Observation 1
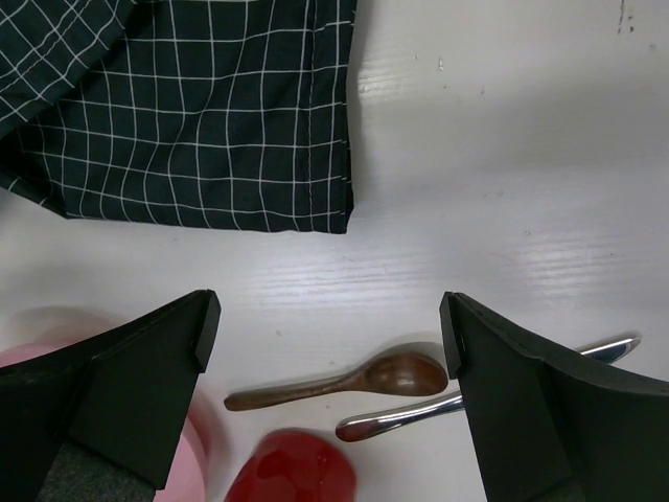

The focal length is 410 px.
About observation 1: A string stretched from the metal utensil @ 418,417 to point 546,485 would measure 190 mm.
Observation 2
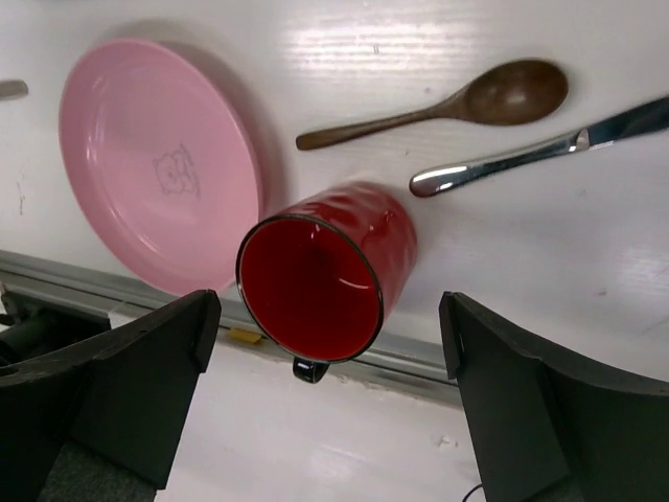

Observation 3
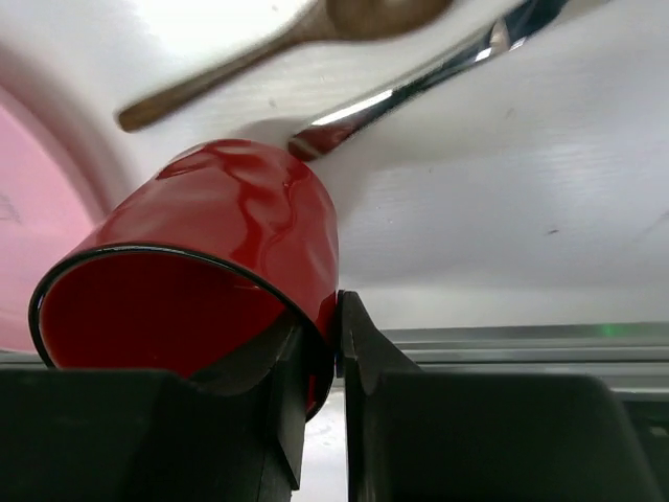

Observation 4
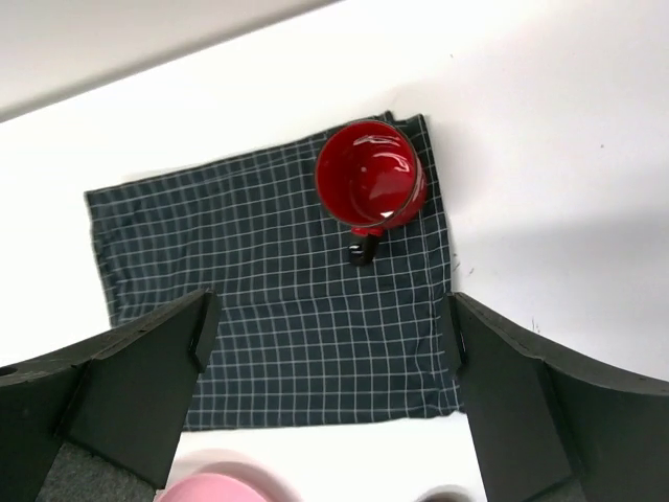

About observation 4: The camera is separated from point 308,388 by 427 mm.
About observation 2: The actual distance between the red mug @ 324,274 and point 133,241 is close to 194 mm.
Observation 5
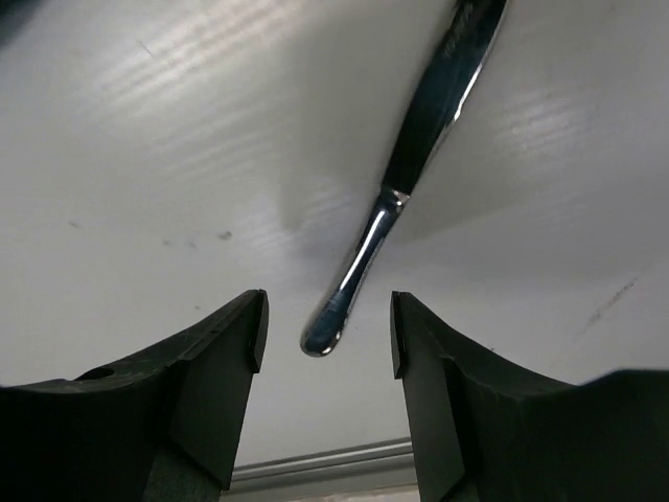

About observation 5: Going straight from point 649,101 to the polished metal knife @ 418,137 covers 71 mm.
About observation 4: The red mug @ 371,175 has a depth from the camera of 406 mm.
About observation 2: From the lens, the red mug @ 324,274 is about 293 mm away.
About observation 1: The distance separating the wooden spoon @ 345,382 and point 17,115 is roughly 236 mm.
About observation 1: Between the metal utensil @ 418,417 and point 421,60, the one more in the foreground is point 421,60.
